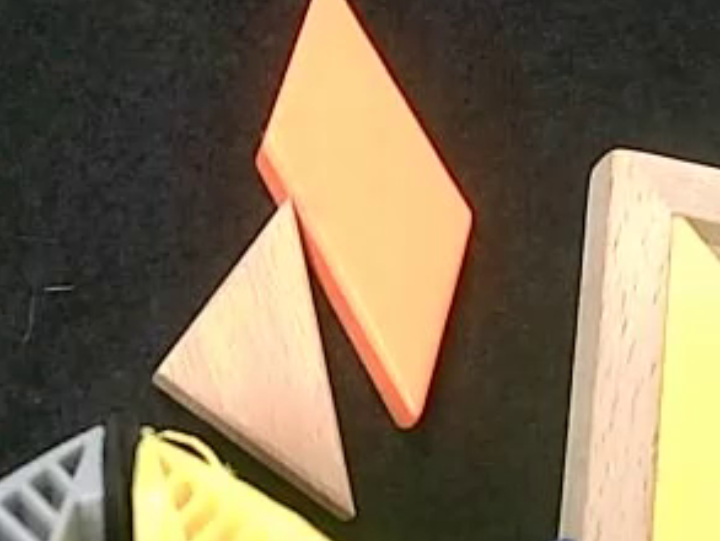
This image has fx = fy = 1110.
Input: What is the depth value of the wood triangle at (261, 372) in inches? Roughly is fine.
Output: 6 inches
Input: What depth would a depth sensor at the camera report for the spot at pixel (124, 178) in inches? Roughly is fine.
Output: 7 inches
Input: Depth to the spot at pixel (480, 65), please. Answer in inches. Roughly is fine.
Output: 8 inches
